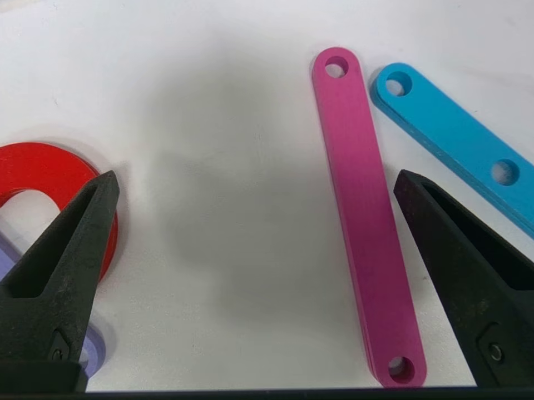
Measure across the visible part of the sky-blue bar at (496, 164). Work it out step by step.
Physical span ≈ 2.0 cm
Opposite edges: (475, 190), (511, 148)
Apparent span = √((511 - 475)² + (190 - 148)²) = 55 px
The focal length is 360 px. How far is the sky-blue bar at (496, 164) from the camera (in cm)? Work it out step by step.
Depth = focal length × physical span / apparent span = 360 × 2.0 / 55 = 13.1 cm
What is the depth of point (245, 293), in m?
0.14
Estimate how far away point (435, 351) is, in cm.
13.1
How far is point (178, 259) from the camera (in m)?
0.14
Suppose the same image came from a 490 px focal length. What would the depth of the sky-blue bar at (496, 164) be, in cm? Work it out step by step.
Depth = focal length × physical span / apparent span = 490 × 2.0 / 55 = 17.8 cm
